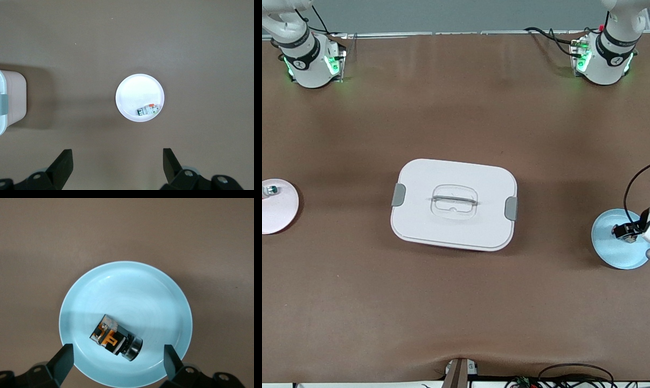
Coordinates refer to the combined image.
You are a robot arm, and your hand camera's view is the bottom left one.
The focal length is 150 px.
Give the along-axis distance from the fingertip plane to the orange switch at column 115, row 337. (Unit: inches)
1.4 in
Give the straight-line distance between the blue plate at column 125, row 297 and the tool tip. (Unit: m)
0.083 m
